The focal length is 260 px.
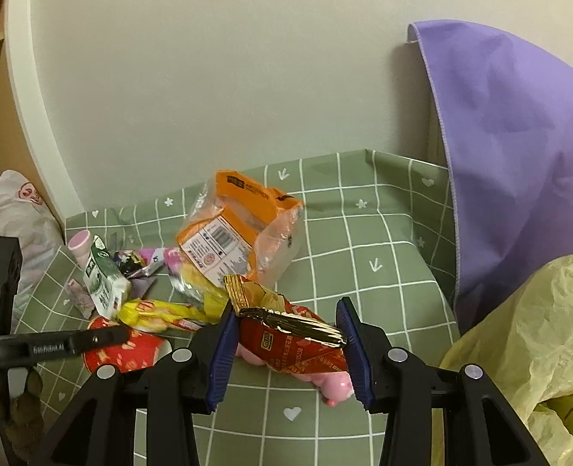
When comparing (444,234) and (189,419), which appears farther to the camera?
(444,234)

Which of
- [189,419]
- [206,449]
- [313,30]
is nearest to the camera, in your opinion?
[189,419]

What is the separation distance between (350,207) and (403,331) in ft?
0.528

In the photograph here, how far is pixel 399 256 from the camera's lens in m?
0.266

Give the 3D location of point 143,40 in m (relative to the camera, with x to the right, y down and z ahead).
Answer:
(-0.187, -0.254, 0.239)

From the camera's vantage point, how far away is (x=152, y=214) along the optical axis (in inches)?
15.10

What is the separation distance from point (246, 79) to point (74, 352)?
333 millimetres

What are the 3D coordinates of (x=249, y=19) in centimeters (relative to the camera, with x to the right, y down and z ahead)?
(-4.3, -24.9, 23.2)

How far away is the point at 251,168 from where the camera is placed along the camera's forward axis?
0.356m

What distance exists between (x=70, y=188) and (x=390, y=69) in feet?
1.863

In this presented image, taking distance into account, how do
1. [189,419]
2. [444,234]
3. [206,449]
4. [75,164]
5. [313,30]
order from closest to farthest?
[189,419] → [206,449] → [313,30] → [444,234] → [75,164]

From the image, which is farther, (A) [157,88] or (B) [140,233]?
(B) [140,233]

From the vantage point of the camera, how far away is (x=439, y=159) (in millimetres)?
265

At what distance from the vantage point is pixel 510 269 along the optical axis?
0.214 metres

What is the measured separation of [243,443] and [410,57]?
0.444m

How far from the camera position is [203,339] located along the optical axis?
85 mm

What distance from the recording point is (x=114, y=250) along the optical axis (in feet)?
1.322

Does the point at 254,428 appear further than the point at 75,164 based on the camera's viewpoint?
No

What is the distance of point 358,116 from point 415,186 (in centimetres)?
11.3

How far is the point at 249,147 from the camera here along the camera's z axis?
0.339 m

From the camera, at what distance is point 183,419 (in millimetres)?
49

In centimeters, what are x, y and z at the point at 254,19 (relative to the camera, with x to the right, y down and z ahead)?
(-3.8, -24.8, 23.1)

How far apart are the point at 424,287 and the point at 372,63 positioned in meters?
0.263
